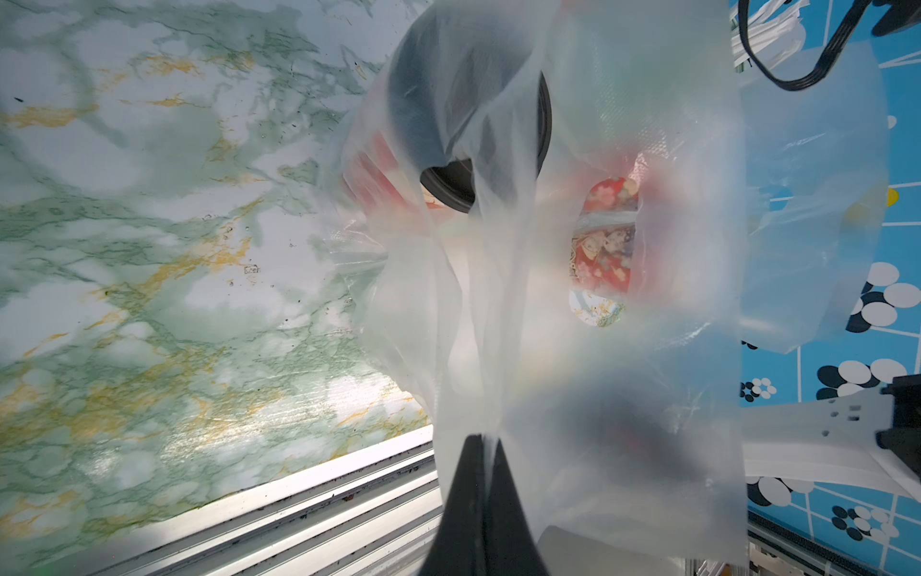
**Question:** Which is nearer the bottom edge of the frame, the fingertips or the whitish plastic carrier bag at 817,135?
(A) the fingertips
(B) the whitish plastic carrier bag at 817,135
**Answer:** (A)

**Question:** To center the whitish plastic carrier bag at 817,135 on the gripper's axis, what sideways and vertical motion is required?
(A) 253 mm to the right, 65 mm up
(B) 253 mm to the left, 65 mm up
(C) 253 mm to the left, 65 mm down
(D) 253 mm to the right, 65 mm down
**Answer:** (A)

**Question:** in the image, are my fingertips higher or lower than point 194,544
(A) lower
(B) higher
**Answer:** (B)

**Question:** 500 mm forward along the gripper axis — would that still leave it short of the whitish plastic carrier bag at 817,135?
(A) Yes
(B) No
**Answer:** (B)

